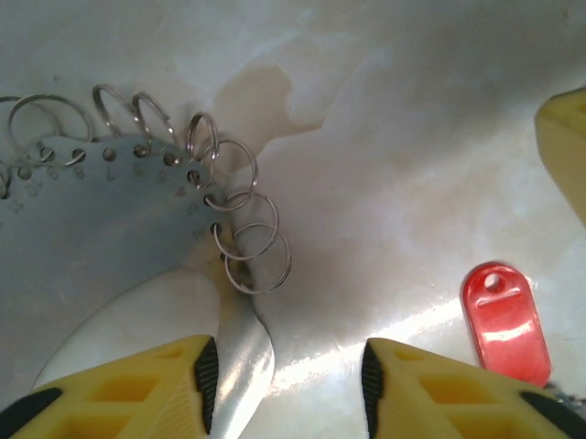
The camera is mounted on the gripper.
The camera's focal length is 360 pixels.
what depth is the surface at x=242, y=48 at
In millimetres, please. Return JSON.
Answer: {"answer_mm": 115}
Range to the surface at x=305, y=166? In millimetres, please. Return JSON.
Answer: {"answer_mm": 119}
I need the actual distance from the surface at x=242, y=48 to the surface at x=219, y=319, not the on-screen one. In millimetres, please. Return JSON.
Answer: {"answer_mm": 90}
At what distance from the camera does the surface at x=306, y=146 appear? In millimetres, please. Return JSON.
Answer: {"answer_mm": 119}
